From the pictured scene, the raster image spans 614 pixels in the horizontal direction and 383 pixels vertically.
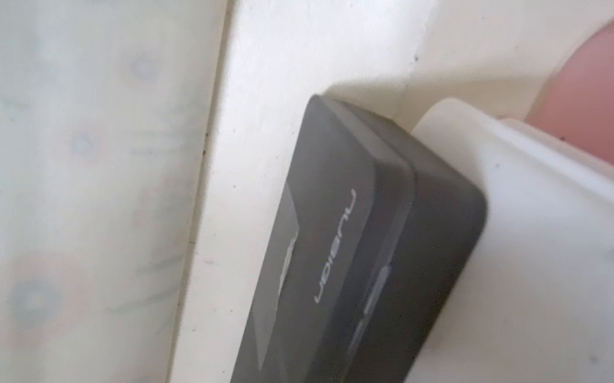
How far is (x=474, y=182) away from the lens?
11.9 cm

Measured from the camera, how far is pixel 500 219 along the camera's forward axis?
0.109 meters

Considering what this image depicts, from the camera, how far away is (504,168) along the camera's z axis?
0.112 meters

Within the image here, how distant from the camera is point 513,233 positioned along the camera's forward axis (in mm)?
104

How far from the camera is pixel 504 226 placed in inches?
4.22

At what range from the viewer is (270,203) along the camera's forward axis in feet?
0.650
